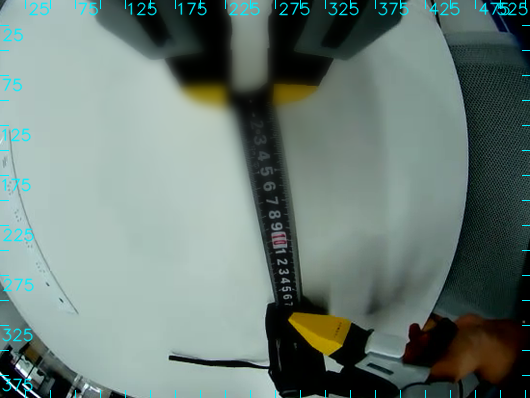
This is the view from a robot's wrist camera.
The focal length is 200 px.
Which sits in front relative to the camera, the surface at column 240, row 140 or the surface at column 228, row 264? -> surface at column 240, row 140
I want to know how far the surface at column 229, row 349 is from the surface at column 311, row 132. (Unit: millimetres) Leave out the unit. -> 246
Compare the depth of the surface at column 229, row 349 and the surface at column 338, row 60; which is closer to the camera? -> surface at column 338, row 60
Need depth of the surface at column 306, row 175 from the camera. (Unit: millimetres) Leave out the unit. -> 141
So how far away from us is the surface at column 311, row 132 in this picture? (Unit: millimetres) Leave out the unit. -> 132
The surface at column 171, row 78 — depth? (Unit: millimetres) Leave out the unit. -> 112
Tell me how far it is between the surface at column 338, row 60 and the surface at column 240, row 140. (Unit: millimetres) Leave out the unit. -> 96
